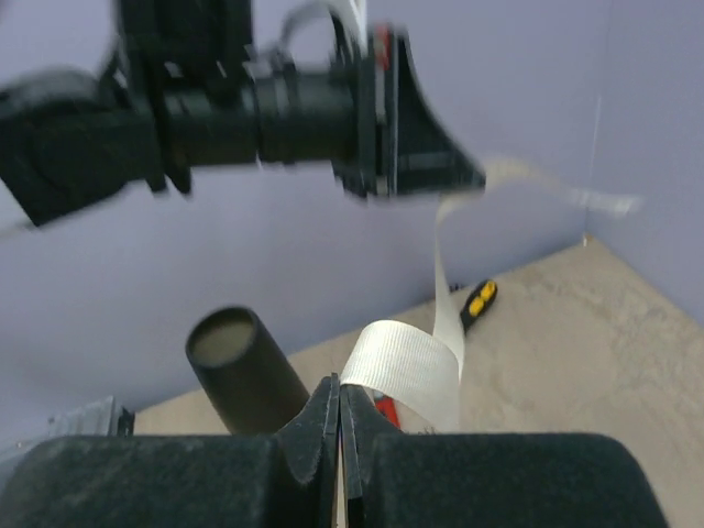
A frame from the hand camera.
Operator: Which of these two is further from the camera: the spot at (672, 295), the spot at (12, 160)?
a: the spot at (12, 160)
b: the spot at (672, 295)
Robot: b
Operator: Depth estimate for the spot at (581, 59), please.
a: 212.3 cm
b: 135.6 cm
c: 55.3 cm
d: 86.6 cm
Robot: c
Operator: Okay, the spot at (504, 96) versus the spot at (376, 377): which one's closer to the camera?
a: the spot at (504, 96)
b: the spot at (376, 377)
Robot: b
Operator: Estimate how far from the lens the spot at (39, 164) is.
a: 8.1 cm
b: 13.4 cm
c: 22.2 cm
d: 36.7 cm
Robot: c
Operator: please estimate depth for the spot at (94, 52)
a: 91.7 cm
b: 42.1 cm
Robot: b
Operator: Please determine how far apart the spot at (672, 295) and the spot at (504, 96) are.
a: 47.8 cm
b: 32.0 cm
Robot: b
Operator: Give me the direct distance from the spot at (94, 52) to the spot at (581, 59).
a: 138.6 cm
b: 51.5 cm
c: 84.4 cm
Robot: b
